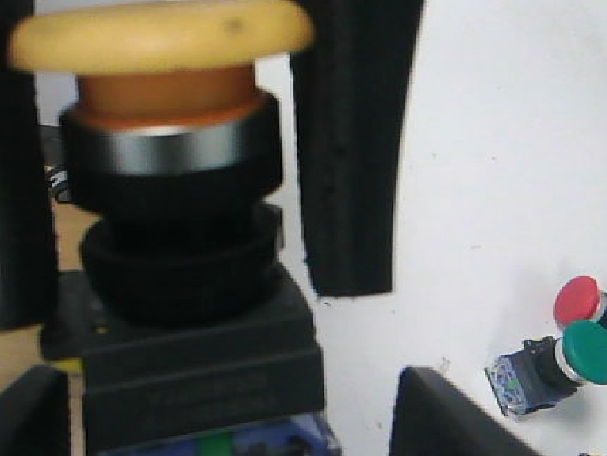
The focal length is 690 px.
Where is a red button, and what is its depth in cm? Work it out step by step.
Pixel: (577, 300)
Opposite edges: (554, 307), (600, 292)
Span in pixels = √((600 − 554)² + (307 − 292)²) = 48 px
Real span ≈ 3.1 cm
Distance = focal length × real span / span in pixels = 690 × 3.1 / 48 = 44.6 cm
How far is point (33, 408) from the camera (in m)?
0.096
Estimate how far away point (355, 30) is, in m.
0.085
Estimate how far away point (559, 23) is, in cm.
63.2
